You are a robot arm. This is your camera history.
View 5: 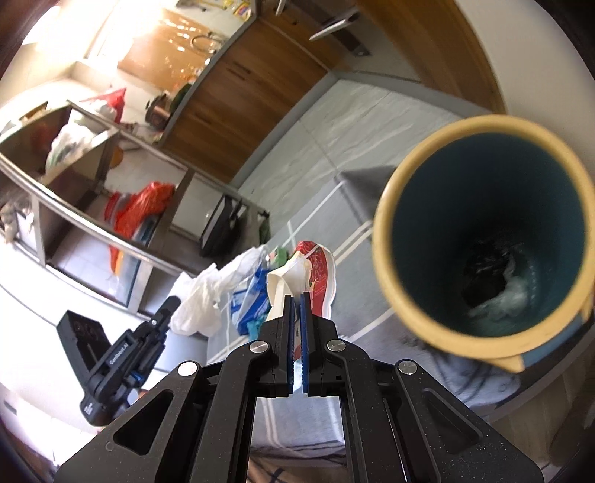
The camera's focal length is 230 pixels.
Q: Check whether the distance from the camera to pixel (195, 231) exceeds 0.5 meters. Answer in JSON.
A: {"answer": true}
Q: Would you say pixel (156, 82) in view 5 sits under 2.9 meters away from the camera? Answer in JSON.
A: {"answer": true}
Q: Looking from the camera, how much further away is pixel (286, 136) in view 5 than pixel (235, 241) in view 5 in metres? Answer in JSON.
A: {"answer_m": 0.481}
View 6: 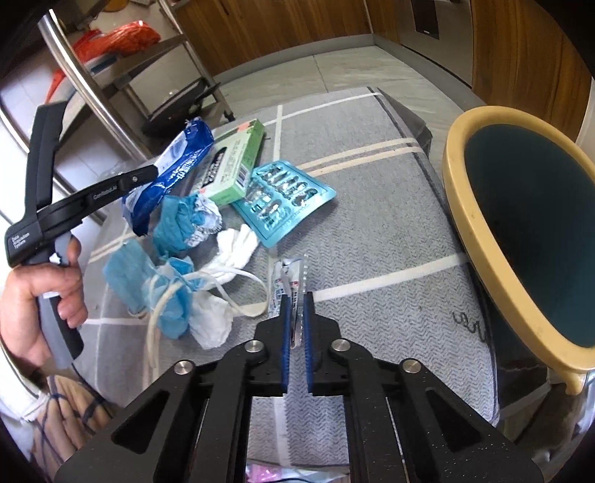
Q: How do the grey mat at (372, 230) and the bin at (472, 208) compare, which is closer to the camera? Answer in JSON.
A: {"answer": "bin"}
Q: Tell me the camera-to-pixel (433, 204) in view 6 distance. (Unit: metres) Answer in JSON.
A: {"answer_m": 0.145}
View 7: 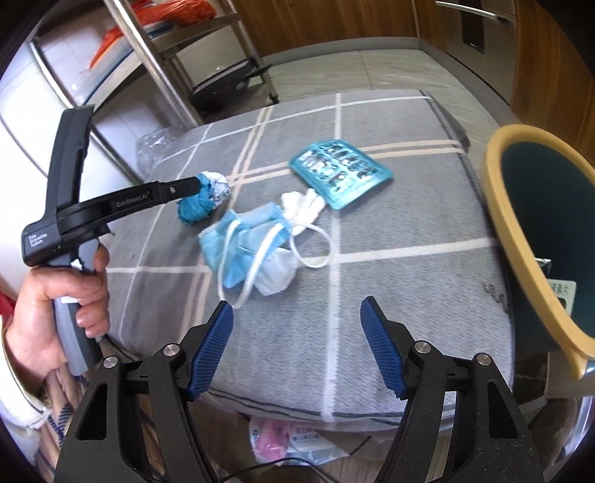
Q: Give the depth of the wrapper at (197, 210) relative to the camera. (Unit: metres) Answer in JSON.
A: {"answer_m": 0.218}
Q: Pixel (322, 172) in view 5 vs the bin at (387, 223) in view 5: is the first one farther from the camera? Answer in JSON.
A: {"answer": true}
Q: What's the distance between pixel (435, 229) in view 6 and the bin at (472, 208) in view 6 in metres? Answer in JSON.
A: {"answer_m": 0.036}
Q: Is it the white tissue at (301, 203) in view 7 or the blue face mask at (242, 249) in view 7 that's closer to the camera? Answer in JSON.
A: {"answer": "blue face mask"}
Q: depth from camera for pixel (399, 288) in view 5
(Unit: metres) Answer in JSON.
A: {"answer_m": 0.197}
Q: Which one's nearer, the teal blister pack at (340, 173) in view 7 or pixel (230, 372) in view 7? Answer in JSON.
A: {"answer": "pixel (230, 372) in view 7"}
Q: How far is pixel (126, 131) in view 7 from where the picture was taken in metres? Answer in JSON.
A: {"answer_m": 0.535}
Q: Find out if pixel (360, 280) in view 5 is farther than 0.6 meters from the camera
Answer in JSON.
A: {"answer": false}
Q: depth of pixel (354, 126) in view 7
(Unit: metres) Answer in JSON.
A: {"answer_m": 0.247}
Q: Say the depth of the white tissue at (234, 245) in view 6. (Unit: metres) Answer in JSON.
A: {"answer_m": 0.175}
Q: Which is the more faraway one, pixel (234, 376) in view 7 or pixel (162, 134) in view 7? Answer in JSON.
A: {"answer": "pixel (162, 134) in view 7"}
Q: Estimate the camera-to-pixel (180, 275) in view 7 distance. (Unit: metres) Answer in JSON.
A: {"answer_m": 0.209}
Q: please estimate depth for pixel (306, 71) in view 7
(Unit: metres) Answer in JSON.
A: {"answer_m": 1.005}
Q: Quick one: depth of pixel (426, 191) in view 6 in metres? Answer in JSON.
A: {"answer_m": 0.152}
